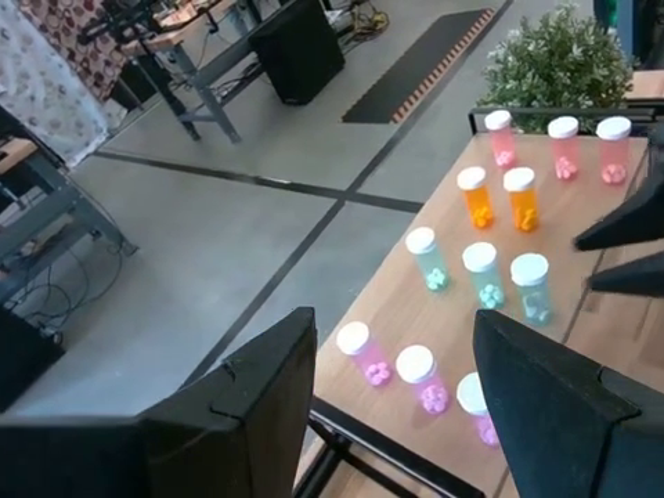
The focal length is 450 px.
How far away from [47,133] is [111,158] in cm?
57.1

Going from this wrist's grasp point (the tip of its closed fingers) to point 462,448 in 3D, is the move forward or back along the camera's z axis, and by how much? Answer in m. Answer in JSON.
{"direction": "forward", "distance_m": 0.204}

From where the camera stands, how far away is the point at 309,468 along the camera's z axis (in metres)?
0.495

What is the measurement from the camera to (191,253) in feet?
8.558

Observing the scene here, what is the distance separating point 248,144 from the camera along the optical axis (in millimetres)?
3343

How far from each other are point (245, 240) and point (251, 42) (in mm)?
1656

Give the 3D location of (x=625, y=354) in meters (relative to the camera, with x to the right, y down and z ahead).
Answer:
(0.309, 0.111, 0.447)

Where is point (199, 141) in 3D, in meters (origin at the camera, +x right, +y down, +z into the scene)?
(-1.081, -0.884, 3.781)

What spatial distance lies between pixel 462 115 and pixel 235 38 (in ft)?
7.210

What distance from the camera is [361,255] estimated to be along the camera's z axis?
6.577 feet

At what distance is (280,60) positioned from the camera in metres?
3.244

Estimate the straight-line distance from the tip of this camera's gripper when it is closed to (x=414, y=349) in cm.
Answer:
21.7

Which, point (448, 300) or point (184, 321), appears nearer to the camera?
point (448, 300)

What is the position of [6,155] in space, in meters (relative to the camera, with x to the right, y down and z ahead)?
(-1.592, -0.457, 2.296)

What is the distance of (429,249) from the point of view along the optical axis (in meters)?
0.389

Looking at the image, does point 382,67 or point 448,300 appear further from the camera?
point 382,67

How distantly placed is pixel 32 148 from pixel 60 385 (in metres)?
1.193

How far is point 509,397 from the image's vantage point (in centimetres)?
8.5

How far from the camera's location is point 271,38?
3.135 m

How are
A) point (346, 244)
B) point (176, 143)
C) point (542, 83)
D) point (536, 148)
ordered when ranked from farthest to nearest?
point (176, 143) > point (346, 244) > point (542, 83) > point (536, 148)

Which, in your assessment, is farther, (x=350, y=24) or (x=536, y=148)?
(x=350, y=24)

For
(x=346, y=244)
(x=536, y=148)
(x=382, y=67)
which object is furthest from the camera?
(x=382, y=67)

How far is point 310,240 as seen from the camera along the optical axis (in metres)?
2.239

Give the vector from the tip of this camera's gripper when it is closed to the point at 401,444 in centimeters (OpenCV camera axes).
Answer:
(3.6, 12.8, 22.6)

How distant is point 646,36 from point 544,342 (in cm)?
226.5

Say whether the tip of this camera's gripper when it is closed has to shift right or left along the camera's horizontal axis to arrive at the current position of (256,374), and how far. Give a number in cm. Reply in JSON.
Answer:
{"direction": "left", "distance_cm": 2.9}

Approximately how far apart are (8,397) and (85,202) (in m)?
1.133
